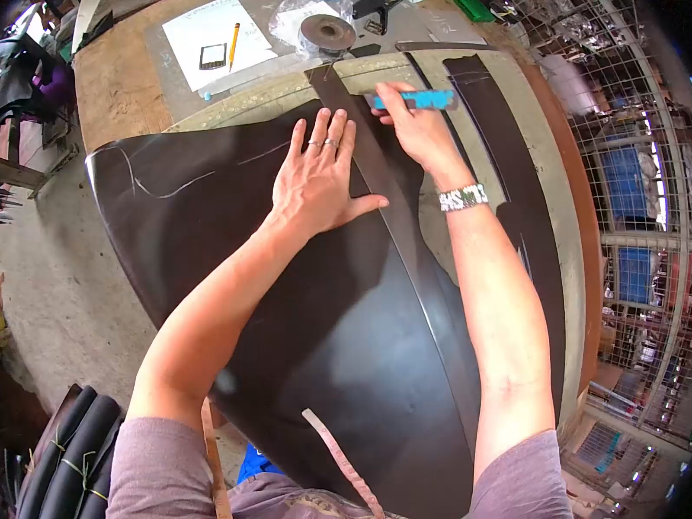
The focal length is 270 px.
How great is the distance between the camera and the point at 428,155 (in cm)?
27.6

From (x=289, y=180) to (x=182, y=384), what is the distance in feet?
0.840

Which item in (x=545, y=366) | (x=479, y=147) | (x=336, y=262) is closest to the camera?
(x=545, y=366)

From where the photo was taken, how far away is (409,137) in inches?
11.02

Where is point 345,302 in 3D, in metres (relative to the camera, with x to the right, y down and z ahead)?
(-0.001, 0.062, 0.382)

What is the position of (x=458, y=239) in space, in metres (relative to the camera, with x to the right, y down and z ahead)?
(0.120, -0.022, 0.264)

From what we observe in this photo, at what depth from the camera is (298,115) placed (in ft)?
1.065

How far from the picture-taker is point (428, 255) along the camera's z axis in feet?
1.349

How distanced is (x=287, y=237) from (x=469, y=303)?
208 mm

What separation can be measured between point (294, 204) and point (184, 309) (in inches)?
6.59

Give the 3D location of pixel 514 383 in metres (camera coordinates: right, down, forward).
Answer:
(0.162, 0.114, 0.193)

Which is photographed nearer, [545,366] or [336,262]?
[545,366]

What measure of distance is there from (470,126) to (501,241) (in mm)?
327

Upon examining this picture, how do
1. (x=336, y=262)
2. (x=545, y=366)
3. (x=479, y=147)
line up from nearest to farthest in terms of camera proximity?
(x=545, y=366) < (x=336, y=262) < (x=479, y=147)

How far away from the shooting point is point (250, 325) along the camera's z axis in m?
0.351

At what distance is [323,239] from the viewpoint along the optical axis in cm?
35.9

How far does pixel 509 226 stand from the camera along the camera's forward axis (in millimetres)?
986

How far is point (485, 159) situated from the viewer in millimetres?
445

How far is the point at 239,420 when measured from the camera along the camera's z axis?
347 mm

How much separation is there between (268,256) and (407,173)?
0.251 metres

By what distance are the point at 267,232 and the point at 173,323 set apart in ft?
0.457
